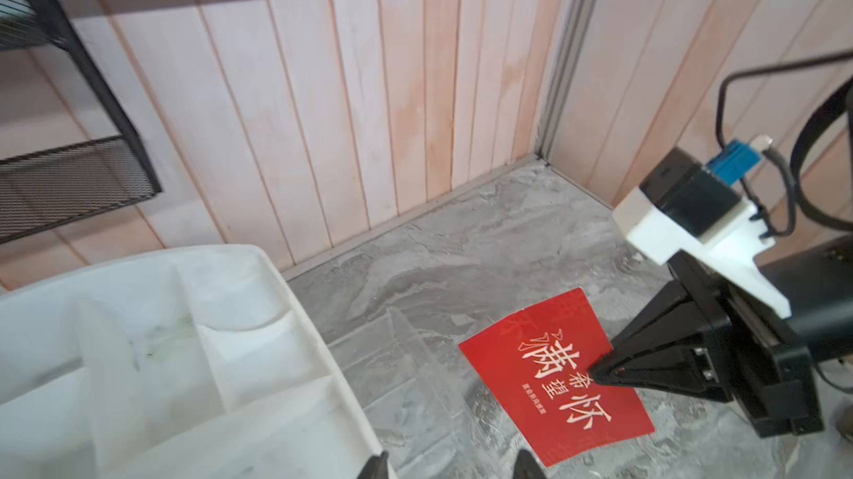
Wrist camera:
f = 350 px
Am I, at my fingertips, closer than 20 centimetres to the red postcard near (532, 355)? Yes.
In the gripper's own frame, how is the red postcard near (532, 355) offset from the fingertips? Right by 5.7 centimetres, then down by 6.9 centimetres, then forward by 12.5 centimetres.
